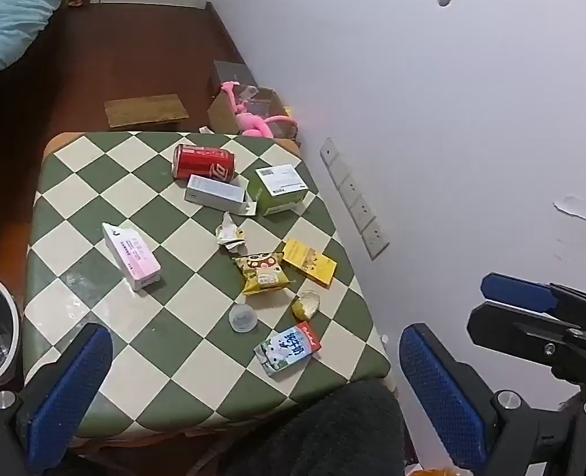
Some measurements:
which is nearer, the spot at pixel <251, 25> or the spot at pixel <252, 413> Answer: the spot at pixel <252, 413>
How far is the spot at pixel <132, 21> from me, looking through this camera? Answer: around 72.0 inches
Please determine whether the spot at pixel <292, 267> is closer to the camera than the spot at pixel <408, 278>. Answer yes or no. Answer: yes
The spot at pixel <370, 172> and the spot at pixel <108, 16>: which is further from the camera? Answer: the spot at pixel <108, 16>
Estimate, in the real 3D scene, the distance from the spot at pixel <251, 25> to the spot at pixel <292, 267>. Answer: around 62.8 inches
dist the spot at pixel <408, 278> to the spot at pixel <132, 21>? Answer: around 89.6 inches
